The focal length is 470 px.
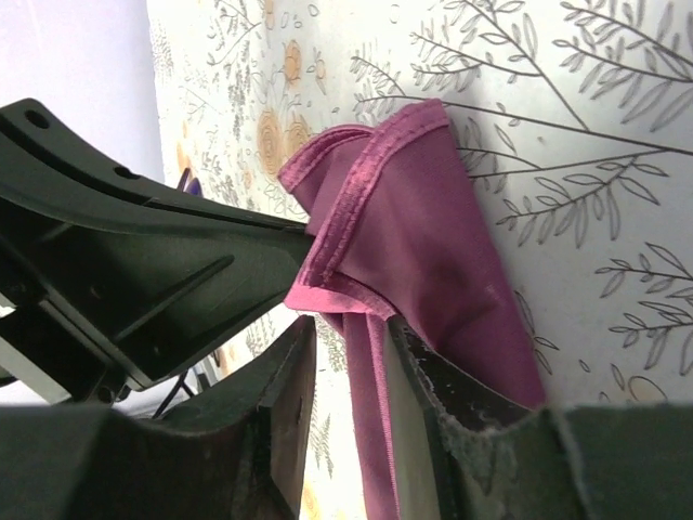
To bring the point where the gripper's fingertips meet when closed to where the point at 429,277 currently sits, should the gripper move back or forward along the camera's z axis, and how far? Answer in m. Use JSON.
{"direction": "back", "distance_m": 0.023}

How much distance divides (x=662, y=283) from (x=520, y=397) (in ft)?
0.14

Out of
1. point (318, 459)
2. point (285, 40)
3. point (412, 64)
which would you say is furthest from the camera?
point (318, 459)

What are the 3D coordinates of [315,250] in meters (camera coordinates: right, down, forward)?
(-0.009, -0.003, 0.141)

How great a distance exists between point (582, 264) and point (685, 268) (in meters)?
0.02

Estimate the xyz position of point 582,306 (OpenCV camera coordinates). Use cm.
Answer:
(5.5, 1.1, 10.8)

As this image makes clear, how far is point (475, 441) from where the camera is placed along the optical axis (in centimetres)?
4.4

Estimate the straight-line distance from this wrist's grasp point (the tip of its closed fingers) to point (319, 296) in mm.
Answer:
13

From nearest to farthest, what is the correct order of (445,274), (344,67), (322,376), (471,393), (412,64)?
(471,393)
(445,274)
(412,64)
(344,67)
(322,376)

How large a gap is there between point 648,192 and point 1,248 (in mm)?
169

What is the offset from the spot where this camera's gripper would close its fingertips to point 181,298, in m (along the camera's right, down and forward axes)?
(-0.059, -0.007, 0.015)

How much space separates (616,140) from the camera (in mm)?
94

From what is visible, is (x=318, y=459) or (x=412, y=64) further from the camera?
(x=318, y=459)

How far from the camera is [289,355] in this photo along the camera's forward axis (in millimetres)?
104

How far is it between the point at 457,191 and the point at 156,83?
0.53 meters

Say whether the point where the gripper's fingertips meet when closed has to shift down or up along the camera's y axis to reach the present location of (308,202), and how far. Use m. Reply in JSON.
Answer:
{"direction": "up", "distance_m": 0.040}

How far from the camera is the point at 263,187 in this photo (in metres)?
0.28

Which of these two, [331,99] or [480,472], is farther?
[331,99]

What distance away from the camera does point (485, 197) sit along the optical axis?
129 mm

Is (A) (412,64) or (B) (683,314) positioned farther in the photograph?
(A) (412,64)

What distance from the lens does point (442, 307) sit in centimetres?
12.6

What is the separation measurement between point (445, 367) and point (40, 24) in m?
0.62

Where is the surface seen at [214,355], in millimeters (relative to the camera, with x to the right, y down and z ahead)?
(-151, 110, 538)

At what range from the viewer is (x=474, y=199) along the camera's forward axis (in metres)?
0.13

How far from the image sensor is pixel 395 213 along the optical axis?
0.421ft

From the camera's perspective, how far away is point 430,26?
135mm

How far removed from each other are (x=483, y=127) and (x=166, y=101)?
18.75 inches
